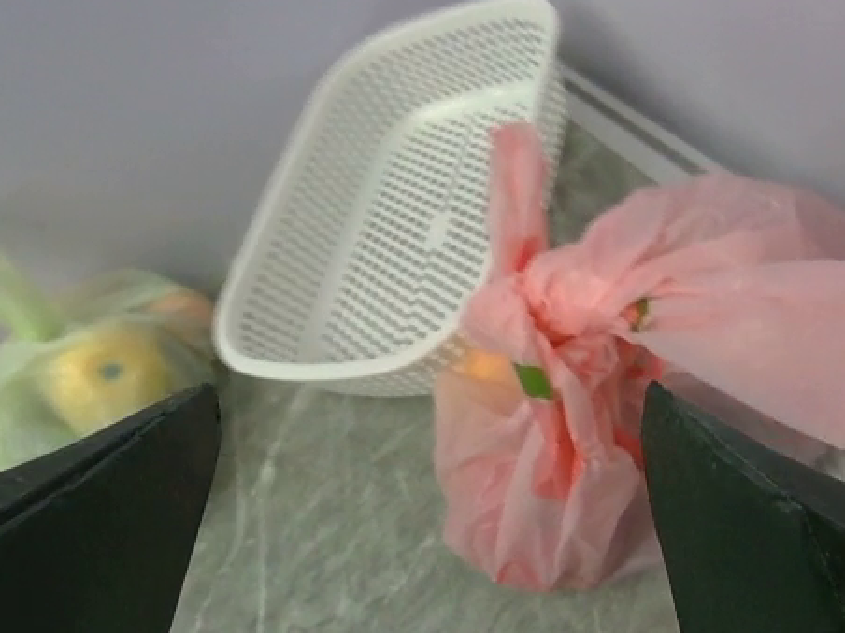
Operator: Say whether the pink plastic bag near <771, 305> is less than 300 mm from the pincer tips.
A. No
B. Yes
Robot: B
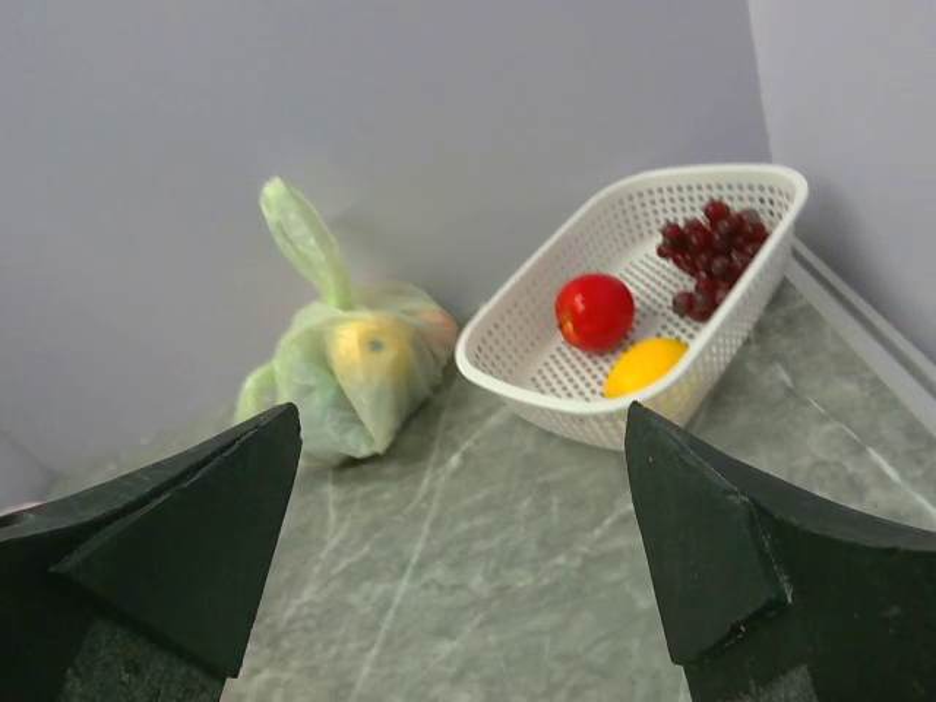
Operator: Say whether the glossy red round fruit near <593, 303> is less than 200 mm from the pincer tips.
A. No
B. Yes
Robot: A
